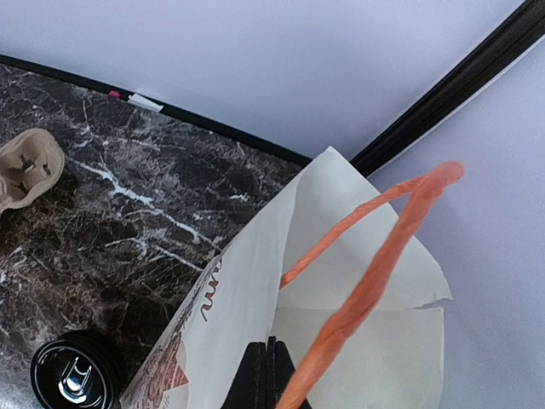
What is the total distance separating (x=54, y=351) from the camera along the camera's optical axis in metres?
0.201

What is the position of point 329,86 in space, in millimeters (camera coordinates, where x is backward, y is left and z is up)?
(-364, -87, 159)

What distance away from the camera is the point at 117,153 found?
38.4 centimetres

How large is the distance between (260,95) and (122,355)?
39.2 centimetres

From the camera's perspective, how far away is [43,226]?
12.27 inches

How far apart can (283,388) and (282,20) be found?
1.130 ft

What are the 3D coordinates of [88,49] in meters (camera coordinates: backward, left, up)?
(-0.365, 0.282, 0.249)

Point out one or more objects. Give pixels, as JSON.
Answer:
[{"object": "orange handle", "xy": [375, 281]}]

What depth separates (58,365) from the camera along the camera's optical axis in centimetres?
20.7

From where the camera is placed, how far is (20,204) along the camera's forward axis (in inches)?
10.74

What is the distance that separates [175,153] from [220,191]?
8.8 centimetres

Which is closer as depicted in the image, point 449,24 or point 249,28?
point 449,24

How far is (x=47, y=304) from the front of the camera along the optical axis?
281 mm

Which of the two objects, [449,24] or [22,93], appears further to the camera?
[22,93]

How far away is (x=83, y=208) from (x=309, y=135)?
0.356m

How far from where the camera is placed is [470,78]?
10.38 inches

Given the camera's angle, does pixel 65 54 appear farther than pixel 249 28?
Yes

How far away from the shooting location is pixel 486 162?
242 millimetres
